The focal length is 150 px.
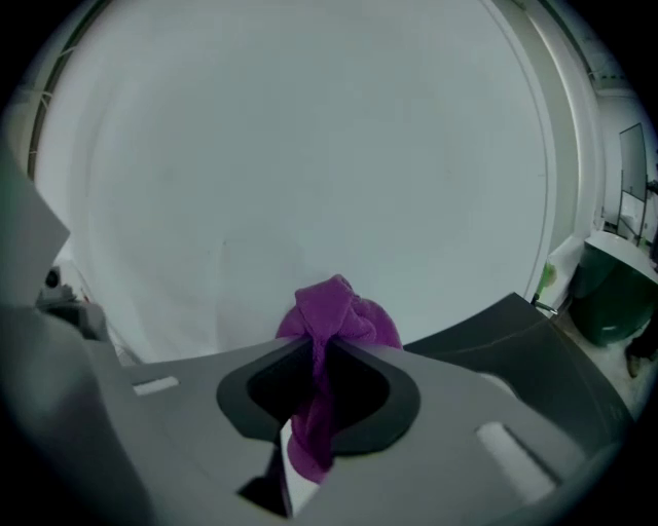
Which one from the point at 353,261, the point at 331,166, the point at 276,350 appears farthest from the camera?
the point at 353,261

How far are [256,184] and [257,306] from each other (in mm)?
158

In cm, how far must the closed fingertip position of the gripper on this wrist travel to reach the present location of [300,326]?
1.5

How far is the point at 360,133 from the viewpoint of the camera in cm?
14.1

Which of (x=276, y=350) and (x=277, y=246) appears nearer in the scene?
(x=276, y=350)

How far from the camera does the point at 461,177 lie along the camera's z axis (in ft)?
0.510

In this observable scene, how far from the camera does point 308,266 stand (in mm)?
192

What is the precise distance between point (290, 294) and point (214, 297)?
11.3 centimetres

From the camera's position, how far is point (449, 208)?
0.565 feet

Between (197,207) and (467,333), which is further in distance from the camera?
(467,333)

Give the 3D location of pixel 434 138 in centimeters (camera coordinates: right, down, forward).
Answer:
(13.0, -15.3, 14.0)

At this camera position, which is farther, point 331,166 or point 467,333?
point 467,333

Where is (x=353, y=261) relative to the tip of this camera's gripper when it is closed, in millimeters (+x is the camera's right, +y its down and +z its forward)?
(37, -53, 86)

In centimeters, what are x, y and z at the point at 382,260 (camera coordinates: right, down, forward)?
(6.9, -0.1, 19.4)

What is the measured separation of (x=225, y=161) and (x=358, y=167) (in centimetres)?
15.6

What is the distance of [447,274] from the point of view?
0.671 ft

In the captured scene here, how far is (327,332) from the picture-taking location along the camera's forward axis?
10.3 cm

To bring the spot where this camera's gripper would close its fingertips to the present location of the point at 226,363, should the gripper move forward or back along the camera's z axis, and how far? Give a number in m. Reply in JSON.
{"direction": "back", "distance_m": 0.048}

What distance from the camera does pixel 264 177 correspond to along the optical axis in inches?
6.14

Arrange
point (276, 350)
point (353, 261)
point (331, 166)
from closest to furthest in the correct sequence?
point (276, 350) → point (331, 166) → point (353, 261)

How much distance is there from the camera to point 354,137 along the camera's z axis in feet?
0.470

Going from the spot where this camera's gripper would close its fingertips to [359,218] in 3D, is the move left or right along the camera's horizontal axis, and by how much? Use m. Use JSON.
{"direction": "right", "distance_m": 0.042}

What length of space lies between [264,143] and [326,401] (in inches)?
10.07

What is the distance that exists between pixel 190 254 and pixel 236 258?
0.071 meters

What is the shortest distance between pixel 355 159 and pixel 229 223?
165 millimetres

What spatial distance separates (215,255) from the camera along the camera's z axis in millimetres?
175

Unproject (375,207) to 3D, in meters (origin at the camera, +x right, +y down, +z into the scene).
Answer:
(0.054, -0.064, 0.173)
